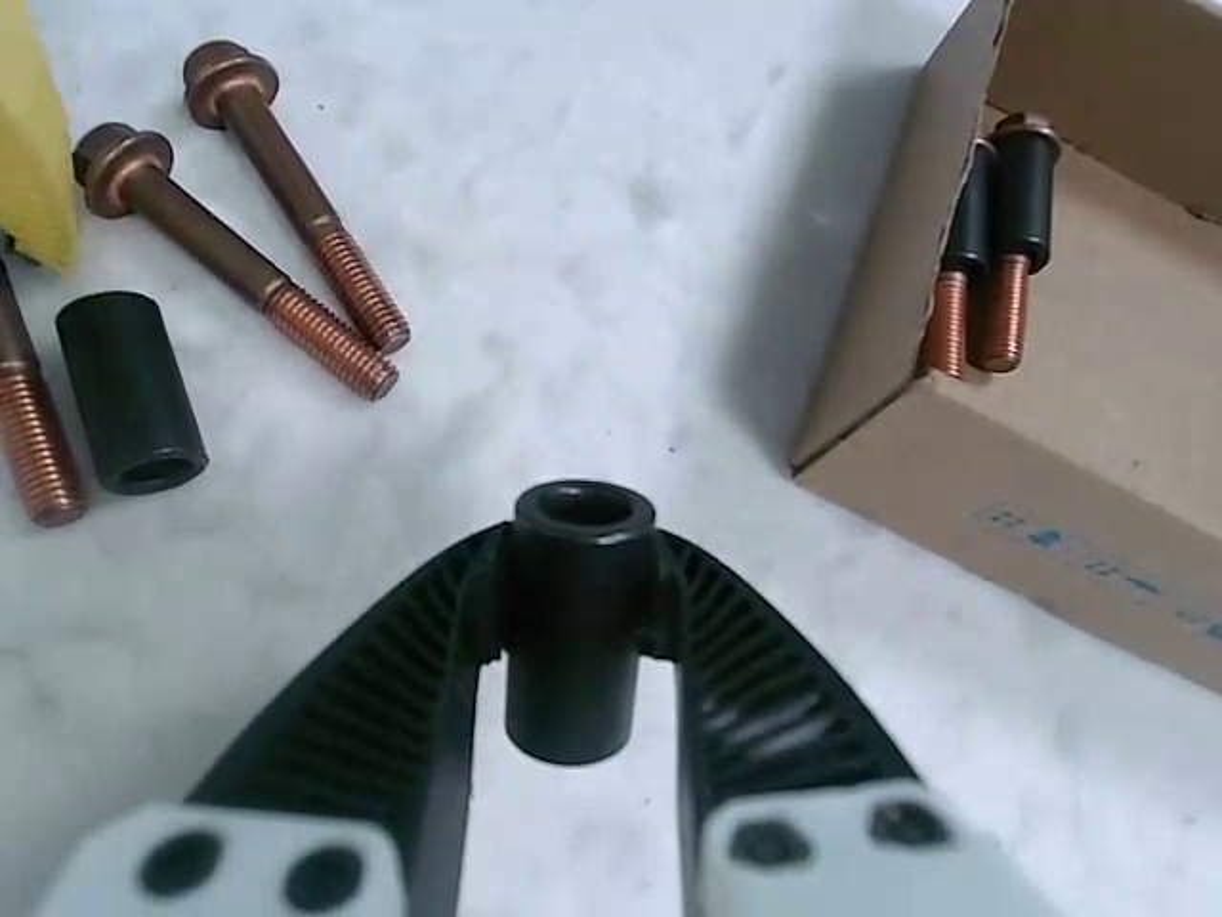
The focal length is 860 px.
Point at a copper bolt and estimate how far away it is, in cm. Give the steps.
Position in the image: (121, 163)
Edges: (79, 141), (342, 321)
Apparent size = √((342 − 79)² + (321 − 141)²) = 319 px
True size ≈ 6.1 cm
Depth = focal length × true size ÷ apparent size = 860 × 6.1 ÷ 319 = 16.4 cm
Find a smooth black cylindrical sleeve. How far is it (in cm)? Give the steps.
Position in the image: (138, 419)
Edges: (103, 293), (159, 490)
Apparent size = √((159 − 103)² + (490 − 293)²) = 205 px
True size ≈ 3.6 cm
Depth = focal length × true size ÷ apparent size = 860 × 3.6 ÷ 205 = 15.1 cm
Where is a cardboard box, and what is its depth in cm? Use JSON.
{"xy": [1062, 476], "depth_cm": 13.9}
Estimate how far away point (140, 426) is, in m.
0.147
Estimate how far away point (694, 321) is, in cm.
19.2
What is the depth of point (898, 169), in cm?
21.1
